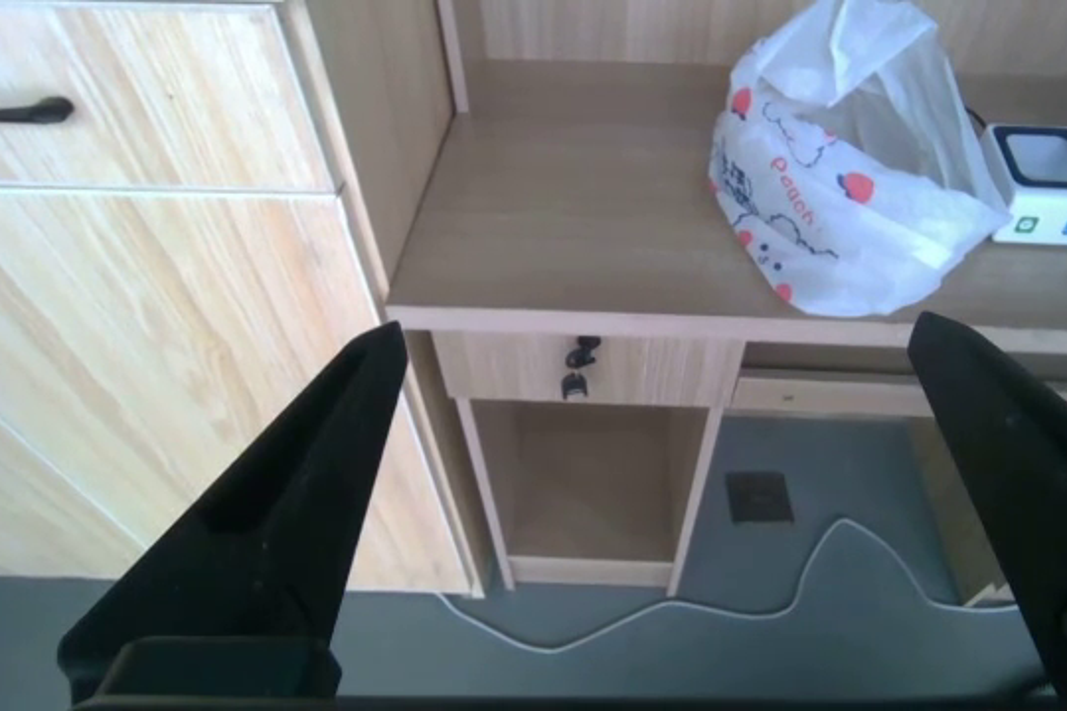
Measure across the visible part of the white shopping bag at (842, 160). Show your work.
Actual span ≈ 22.5 cm
Edges: (721, 207), (965, 114)
Span in the image = √((965 - 721)² + (207 - 114)²) = 261 px
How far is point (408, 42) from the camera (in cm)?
54.7
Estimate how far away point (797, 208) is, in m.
0.513
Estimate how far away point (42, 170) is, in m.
0.436
